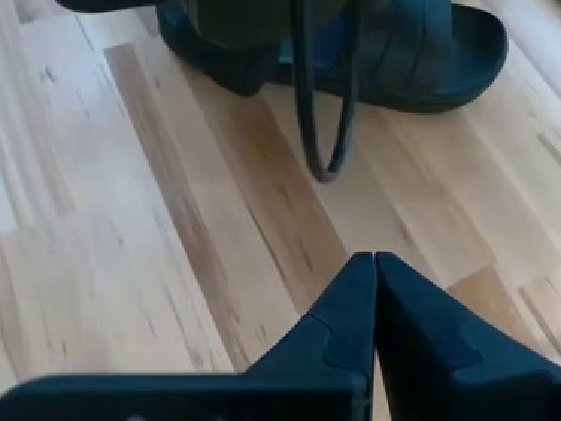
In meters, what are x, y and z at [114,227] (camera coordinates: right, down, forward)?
(-0.095, 0.010, 0.292)

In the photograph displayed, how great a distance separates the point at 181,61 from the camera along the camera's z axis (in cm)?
34.7

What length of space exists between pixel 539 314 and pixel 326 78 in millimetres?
206

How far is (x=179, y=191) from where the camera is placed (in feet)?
1.000

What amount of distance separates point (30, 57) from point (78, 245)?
0.143 meters

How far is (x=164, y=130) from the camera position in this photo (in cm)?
32.2

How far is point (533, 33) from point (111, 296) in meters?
0.385

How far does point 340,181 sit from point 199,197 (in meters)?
0.091

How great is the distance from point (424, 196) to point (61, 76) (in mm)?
253

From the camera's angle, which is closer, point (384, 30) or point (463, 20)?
point (384, 30)

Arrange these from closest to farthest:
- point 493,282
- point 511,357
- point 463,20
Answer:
point 511,357 → point 493,282 → point 463,20

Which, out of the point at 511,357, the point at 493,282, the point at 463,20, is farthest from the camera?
the point at 463,20

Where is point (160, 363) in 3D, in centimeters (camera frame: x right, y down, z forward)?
(-6.1, 7.9, 26.3)

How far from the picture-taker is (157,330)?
0.270 metres

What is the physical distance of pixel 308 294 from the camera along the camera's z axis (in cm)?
28.4

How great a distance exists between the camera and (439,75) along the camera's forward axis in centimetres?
31.8

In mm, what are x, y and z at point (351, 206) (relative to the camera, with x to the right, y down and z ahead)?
(46, -3, 309)

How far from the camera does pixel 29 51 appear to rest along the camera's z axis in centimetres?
33.9

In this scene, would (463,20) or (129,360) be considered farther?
(463,20)

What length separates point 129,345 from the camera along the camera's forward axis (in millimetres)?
266

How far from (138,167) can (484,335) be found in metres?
0.273

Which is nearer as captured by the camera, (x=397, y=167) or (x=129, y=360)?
(x=129, y=360)

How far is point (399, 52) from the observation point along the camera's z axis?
0.996 ft
